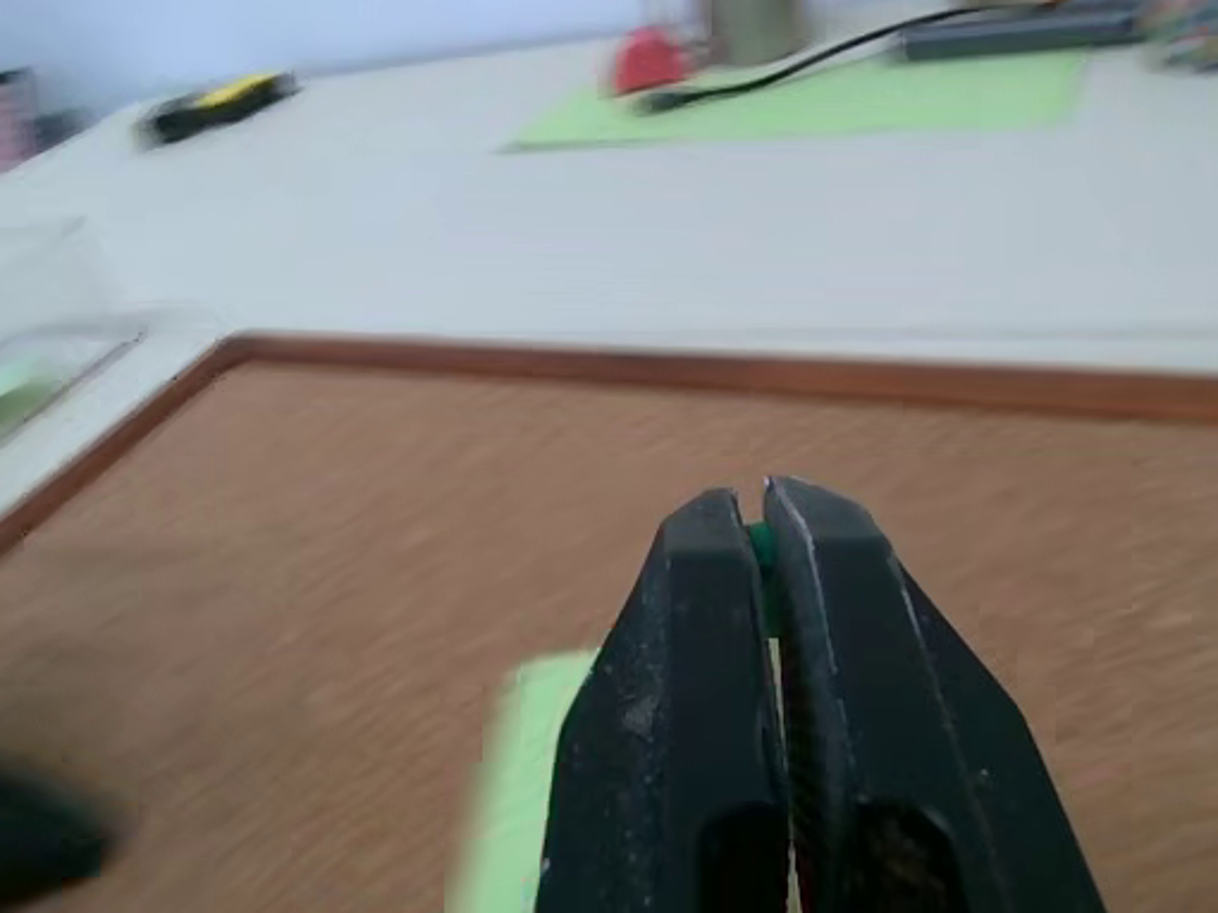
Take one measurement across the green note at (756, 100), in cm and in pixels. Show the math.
Real span ≈ 28.2 cm
Endpoints: (553, 109), (1078, 86)
Apparent span = √((1078 - 553)² + (109 - 86)²) = 526 px
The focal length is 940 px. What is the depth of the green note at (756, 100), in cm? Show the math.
Distance = focal length × real span / apparent span = 940 × 28.2 / 526 = 50.4 cm
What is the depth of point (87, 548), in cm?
27.4
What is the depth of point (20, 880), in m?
0.184
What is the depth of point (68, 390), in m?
0.383
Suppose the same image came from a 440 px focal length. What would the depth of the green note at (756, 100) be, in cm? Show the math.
Distance = focal length × real span / apparent span = 440 × 28.2 / 526 = 23.6 cm
